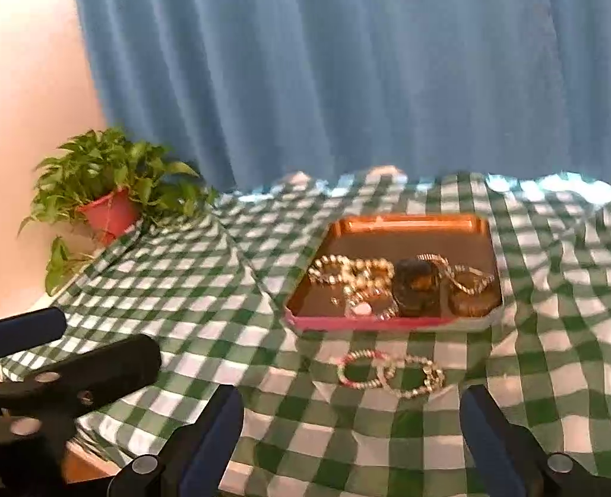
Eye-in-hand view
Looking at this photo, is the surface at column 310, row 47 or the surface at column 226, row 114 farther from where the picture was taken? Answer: surface at column 226, row 114
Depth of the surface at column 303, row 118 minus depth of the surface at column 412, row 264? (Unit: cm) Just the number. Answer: 34.9
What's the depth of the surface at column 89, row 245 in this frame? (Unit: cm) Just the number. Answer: 83.5
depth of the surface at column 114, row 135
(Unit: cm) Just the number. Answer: 73.3
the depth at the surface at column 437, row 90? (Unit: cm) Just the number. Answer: 58.9
